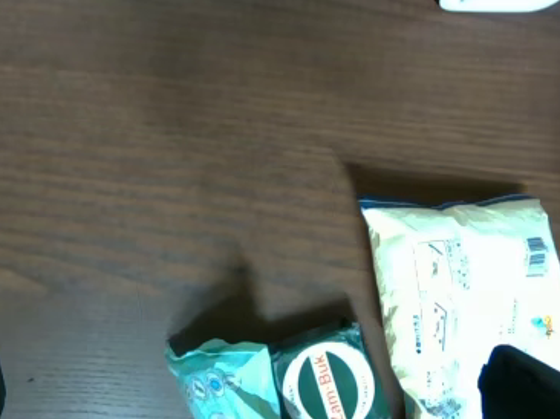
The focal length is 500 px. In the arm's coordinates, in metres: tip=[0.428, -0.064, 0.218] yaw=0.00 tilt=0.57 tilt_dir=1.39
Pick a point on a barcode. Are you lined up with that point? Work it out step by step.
Barcode: at (534, 243)
Where the gripper would land: (195, 290)
Gap right in the image ~ 0.200 m
Gap up in the image ~ 0.030 m
Image right, in the arm's axes = (cos(yaw), sin(yaw)) = (cos(0.00), sin(0.00)) = (1.000, 0.000)
Image up, in the arm's axes = (-sin(yaw), cos(yaw)) = (0.000, 1.000)
Move = gap right * image right + gap up * image up = 0.200 * (1.000, 0.000) + 0.030 * (0.000, 1.000) = (0.200, 0.030) m
Goal = tip + move = (0.428, -0.064) + (0.200, 0.030) = (0.628, -0.034) m
Length of the move = sqrt(0.200**2 + 0.030**2) = 0.202 m
Lined up (within 0.02 m)? 0.202 >= 0.02, so no
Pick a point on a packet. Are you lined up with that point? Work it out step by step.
Packet: at (467, 265)
Where the gripper would land: (195, 290)
Gap right in the image ~ 0.149 m
Gap up in the image ~ 0.018 m
Image right, in the arm's axes = (cos(yaw), sin(yaw)) = (cos(0.00), sin(0.00)) = (1.000, 0.000)
Image up, in the arm's axes = (-sin(yaw), cos(yaw)) = (0.000, 1.000)
Move = gap right * image right + gap up * image up = 0.149 * (1.000, 0.000) + 0.018 * (0.000, 1.000) = (0.149, 0.018) m
Goal = tip + move = (0.428, -0.064) + (0.149, 0.018) = (0.577, -0.046) m
Length of the move = sqrt(0.149**2 + 0.018**2) = 0.150 m
Lined up (within 0.02 m)? 0.150 >= 0.02, so no
